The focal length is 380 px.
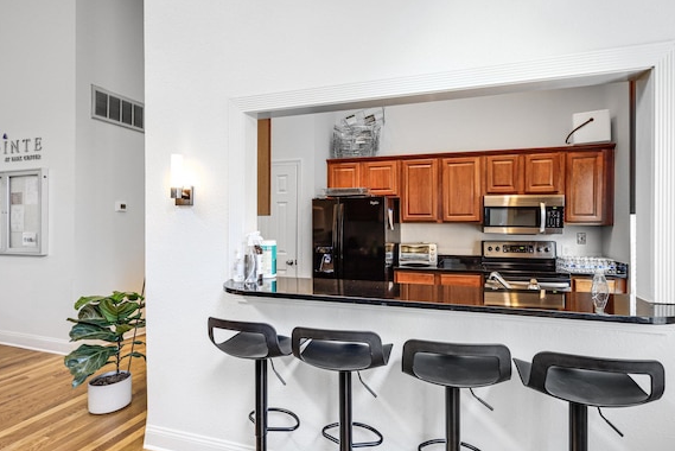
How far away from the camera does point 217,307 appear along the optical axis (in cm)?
215

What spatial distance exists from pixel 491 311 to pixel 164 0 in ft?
8.16

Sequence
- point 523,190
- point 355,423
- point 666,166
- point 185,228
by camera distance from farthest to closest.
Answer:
point 523,190 > point 185,228 > point 355,423 > point 666,166

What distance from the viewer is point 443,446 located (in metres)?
1.74

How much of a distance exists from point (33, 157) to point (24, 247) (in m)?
0.96

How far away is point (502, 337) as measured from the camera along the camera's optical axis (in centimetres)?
164

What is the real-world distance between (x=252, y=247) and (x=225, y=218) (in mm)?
218

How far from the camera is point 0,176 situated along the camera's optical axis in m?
4.27

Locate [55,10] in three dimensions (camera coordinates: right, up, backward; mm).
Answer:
(-2852, 2178, -3973)

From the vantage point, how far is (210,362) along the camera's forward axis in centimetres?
218

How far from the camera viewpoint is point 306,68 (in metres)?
1.98

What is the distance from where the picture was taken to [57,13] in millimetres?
3964

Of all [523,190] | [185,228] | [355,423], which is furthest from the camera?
[523,190]

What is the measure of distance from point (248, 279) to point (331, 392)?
2.39 feet

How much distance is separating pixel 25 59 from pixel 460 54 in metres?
4.62

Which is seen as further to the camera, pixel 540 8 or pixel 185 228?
pixel 185 228

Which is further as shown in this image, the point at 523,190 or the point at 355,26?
the point at 523,190

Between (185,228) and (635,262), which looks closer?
(635,262)

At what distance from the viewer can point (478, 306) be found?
1469mm

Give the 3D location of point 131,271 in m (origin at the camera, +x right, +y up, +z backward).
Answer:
(-2.39, -0.53, -4.49)

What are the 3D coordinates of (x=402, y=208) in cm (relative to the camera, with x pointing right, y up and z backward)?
(76, 20, -437)

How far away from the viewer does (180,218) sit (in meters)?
2.24

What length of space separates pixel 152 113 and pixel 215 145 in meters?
0.50
